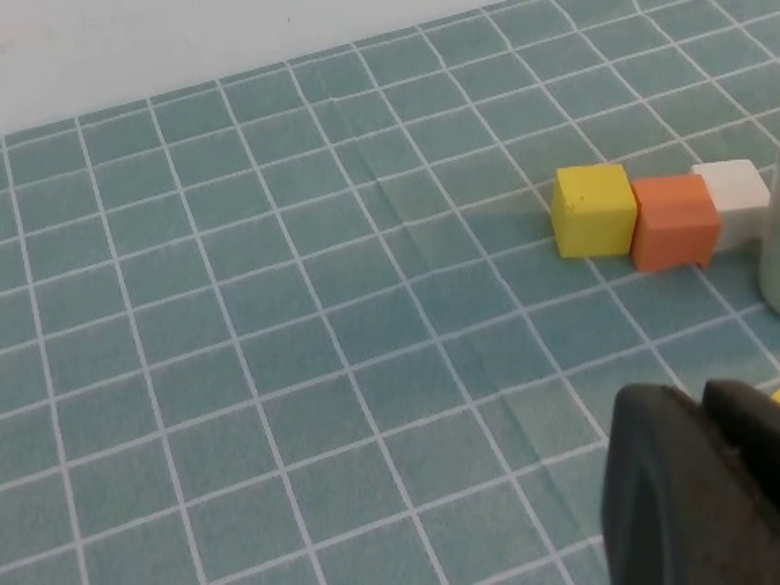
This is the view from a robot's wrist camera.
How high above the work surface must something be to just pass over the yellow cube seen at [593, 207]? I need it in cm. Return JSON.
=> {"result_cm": 3.8}
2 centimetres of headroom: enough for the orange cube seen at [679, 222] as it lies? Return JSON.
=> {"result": false}
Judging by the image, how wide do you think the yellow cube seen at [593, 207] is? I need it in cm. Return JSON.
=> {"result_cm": 4.2}
